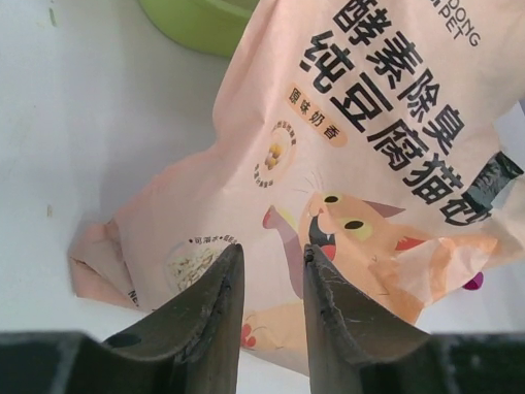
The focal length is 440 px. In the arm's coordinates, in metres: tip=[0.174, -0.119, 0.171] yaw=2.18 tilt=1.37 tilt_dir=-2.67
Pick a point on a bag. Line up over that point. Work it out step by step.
Bag: pixel (401, 43)
Going straight down, the gripper lands at: (122, 328)
Offset right in the image ~ 0.070 m
Offset up in the image ~ 0.122 m
Image right, in the arm's axes = (cos(yaw), sin(yaw)) = (cos(2.18), sin(2.18)) = (-0.572, 0.820)
Image up, in the arm's axes = (-sin(yaw), cos(yaw)) = (-0.820, -0.572)
Move = offset right * image right + offset up * image up = 0.070 * (-0.572, 0.820) + 0.122 * (-0.820, -0.572) = (-0.140, -0.012) m
Goal = tip + move = (0.174, -0.119) + (-0.140, -0.012) = (0.034, -0.131) m
Distance to move = sqrt((-0.140)**2 + (-0.012)**2) = 0.141 m
Lined up before the move (within 0.02 m)? 0.141 >= 0.02, so no
